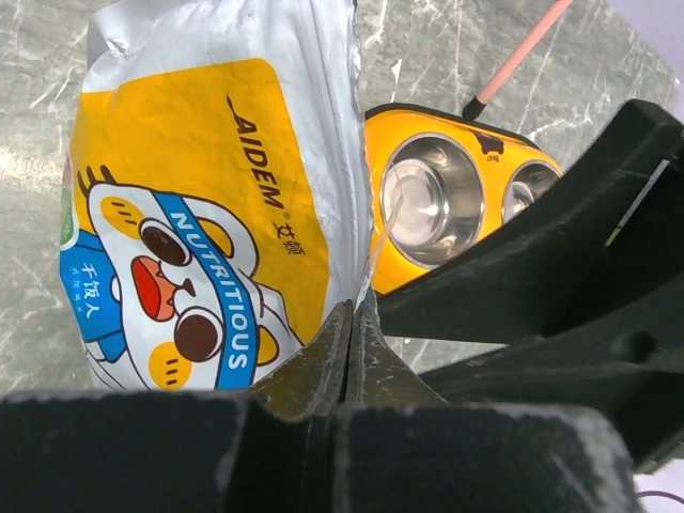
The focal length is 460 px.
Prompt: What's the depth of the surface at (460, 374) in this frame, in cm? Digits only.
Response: 13.0

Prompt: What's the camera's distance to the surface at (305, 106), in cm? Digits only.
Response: 13.7

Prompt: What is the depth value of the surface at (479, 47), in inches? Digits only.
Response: 21.9

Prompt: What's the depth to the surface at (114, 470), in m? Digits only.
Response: 0.032

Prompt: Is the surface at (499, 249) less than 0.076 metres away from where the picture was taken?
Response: No

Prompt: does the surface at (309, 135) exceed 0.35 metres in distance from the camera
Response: No

